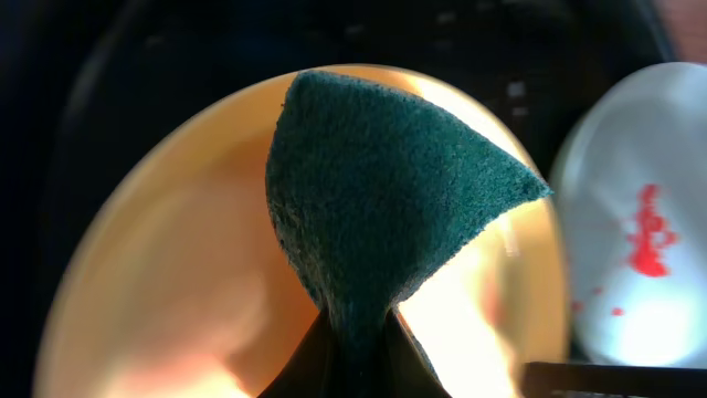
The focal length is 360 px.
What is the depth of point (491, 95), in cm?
17.4
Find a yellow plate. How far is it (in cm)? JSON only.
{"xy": [185, 311], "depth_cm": 11.4}
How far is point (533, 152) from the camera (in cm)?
18.5
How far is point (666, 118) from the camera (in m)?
0.208
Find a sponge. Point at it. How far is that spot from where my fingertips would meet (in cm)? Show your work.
Where the fingertips would meet: at (352, 326), depth ≈ 9.5 cm
Sponge: at (391, 182), depth ≈ 7.7 cm
Ahead = object depth - fingertip depth = 7.7 - 9.5 = -1.8 cm
Right of the fingertips ≈ 0.8 cm
Down from the fingertips ≈ -3.7 cm
Straight-line distance = √(ahead² + right² + down²) = √((-1.8)² + 0.8² + (-3.7)²) = 4.2 cm
